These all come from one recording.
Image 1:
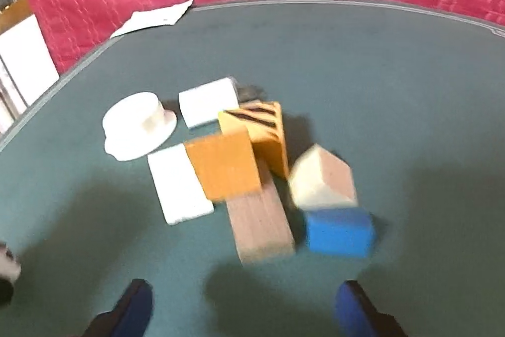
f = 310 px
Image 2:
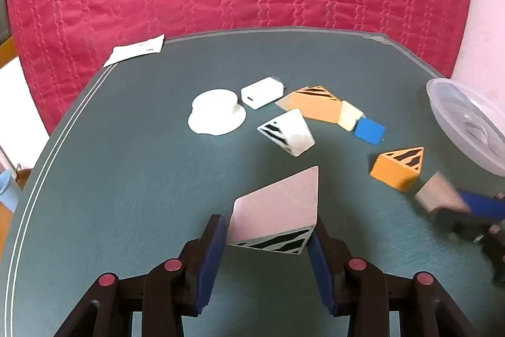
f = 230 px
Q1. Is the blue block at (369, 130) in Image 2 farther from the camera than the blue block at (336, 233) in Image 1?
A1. Yep.

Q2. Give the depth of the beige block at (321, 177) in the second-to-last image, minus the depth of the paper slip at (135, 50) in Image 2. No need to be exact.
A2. -29 cm.

